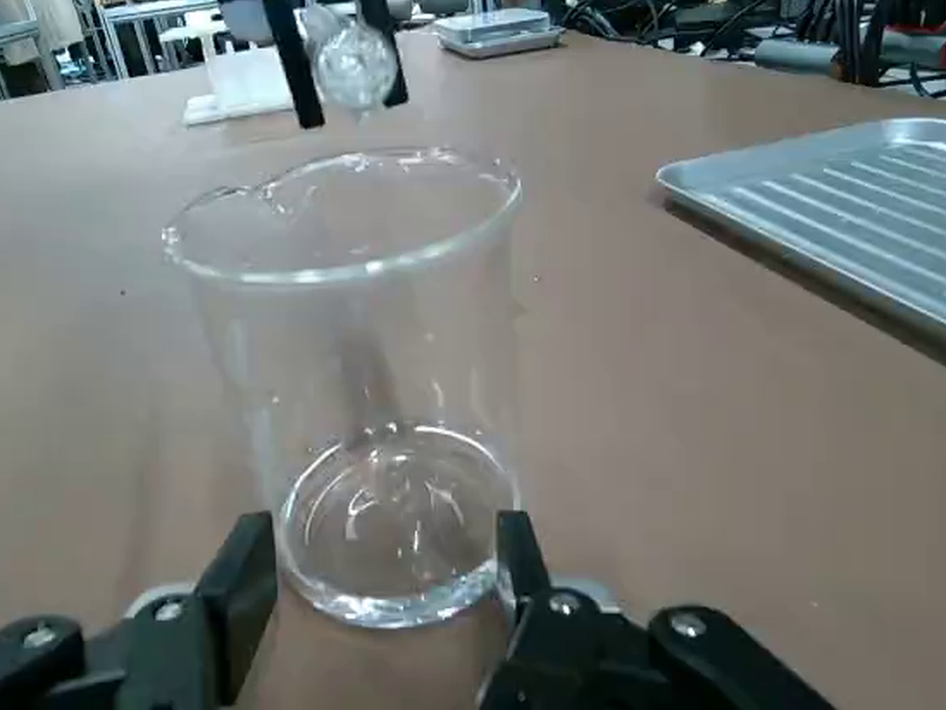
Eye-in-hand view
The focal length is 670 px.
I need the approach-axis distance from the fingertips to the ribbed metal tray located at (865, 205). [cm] 19.1 cm
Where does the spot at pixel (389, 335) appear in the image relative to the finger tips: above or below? above
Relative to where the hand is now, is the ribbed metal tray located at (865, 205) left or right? right
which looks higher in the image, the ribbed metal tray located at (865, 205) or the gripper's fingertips the ribbed metal tray located at (865, 205)
